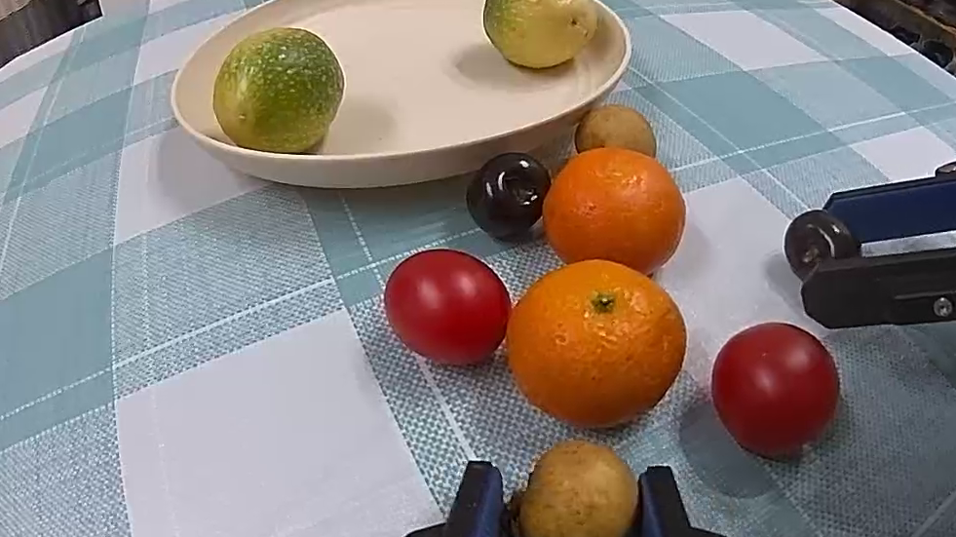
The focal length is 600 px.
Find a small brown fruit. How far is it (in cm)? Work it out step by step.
Position in the image: (576, 505)
Opposite edges: (529, 479), (624, 536)
Apparent size = sqrt((624 - 529)**2 + (536 - 479)**2) = 111 px
True size ~ 2.4 cm
Depth = focal length * true size / apparent size = 600 * 2.4 / 111 = 13.0 cm
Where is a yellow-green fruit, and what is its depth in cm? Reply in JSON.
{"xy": [279, 82], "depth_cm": 20.1}
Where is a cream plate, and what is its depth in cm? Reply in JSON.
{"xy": [430, 104], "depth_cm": 27.2}
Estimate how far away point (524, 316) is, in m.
0.158
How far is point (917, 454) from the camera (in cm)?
17.4
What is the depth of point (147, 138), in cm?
25.4
